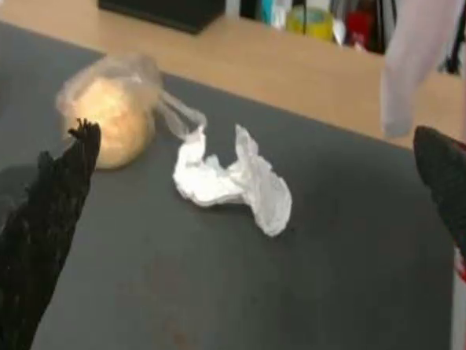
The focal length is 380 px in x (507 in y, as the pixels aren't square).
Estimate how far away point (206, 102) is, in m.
0.475
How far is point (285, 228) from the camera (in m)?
0.336
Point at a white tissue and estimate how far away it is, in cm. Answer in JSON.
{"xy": [250, 182], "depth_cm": 32.2}
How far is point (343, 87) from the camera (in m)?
0.557
